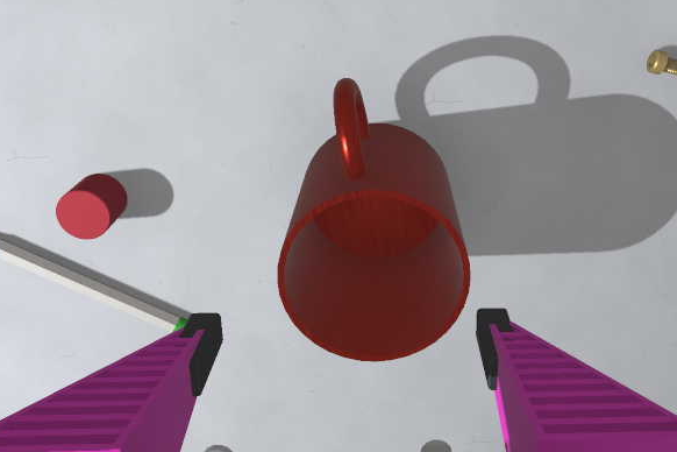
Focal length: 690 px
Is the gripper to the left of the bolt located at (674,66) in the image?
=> yes
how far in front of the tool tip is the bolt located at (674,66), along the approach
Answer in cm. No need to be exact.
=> about 20 cm
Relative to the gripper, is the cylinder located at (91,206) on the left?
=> yes
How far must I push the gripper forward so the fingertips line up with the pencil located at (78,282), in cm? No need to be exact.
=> about 20 cm
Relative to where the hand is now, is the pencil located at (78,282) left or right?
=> left
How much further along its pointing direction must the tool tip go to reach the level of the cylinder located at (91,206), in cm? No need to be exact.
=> about 19 cm
